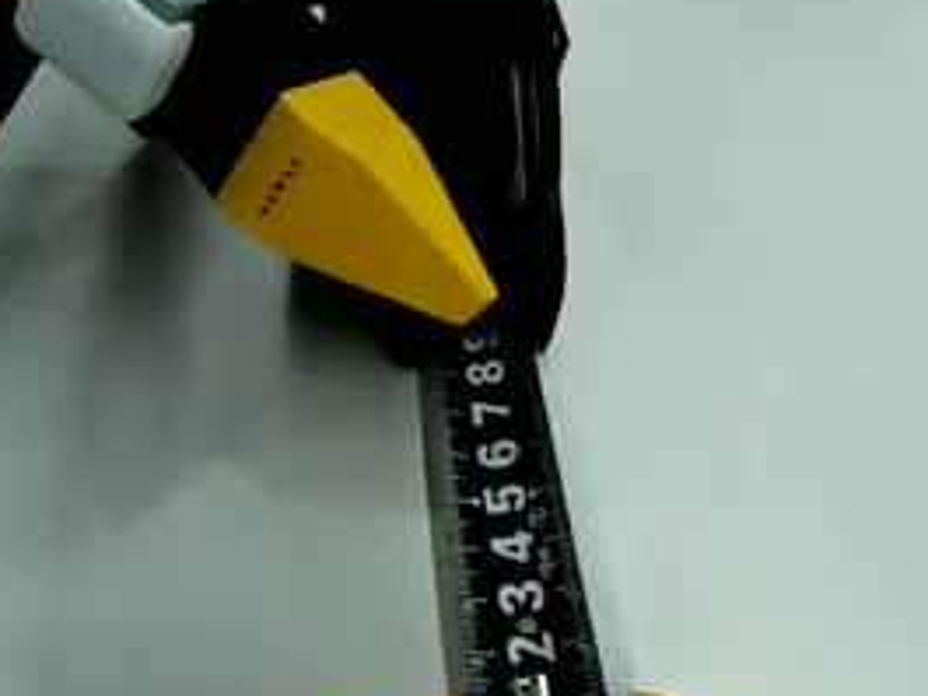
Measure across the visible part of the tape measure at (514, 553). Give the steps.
Actual span ~ 2.3 cm
Endpoints: (442, 569), (572, 541)
Span in pixels = sqrt((572 - 442)**2 + (569 - 541)**2) = 133 px
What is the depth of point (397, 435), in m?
0.159
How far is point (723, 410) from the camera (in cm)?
16.0
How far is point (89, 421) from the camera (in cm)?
16.0
